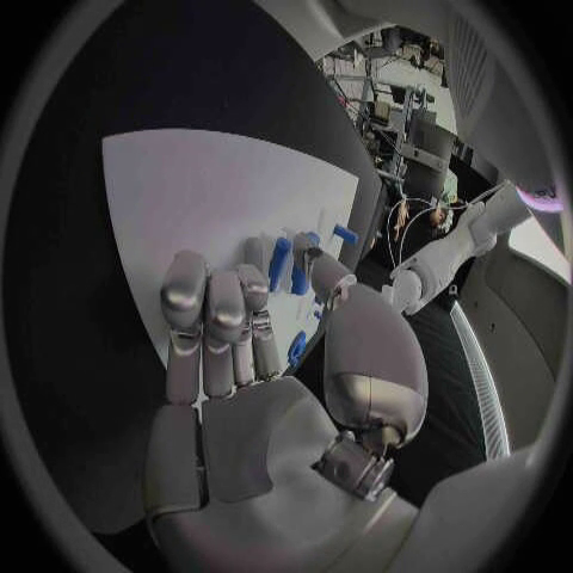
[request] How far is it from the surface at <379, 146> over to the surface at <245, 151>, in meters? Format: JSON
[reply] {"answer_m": 1.605}
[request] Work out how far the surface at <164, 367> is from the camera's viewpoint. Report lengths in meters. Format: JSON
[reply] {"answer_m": 0.115}
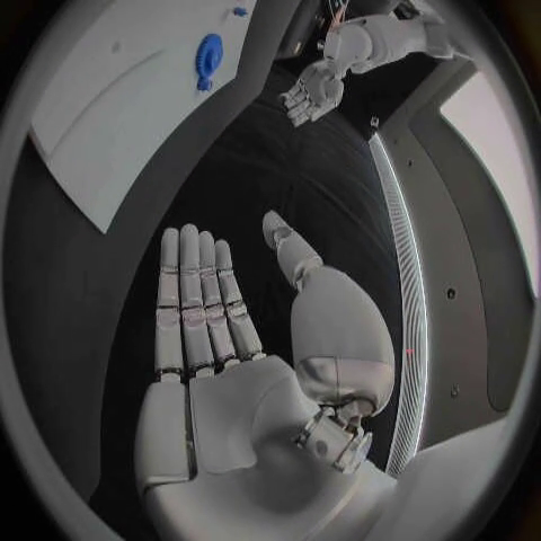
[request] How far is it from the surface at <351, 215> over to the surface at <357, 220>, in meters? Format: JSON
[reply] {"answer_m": 0.091}
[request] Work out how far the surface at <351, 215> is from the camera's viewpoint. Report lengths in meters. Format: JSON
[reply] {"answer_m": 1.075}
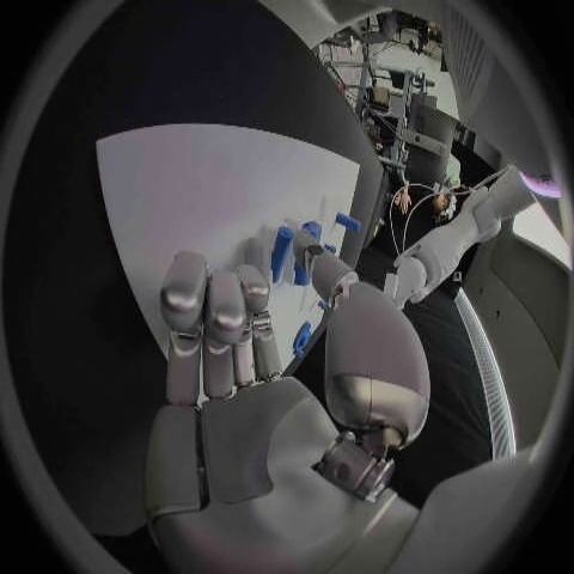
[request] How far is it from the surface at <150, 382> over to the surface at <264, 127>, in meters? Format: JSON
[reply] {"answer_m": 0.202}
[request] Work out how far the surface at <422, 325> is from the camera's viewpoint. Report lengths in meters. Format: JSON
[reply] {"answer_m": 1.377}
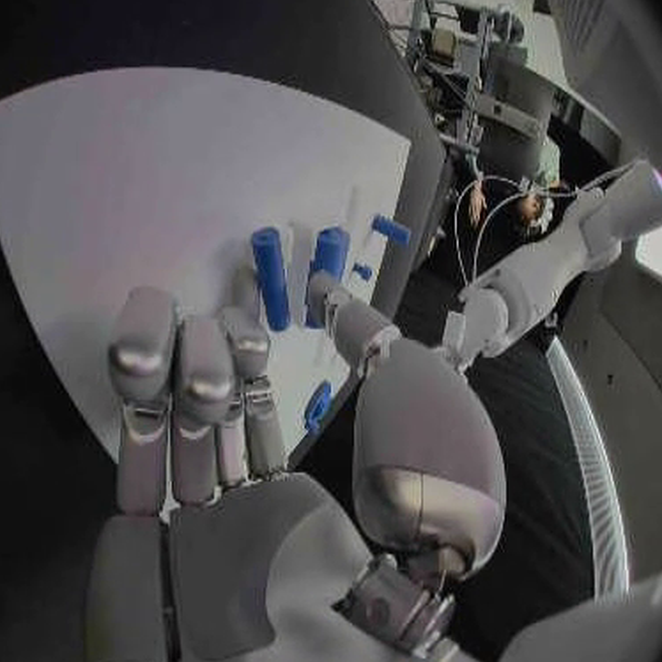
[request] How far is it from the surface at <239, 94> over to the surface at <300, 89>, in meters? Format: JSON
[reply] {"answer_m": 0.046}
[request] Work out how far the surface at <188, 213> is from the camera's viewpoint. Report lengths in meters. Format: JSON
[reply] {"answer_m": 0.090}
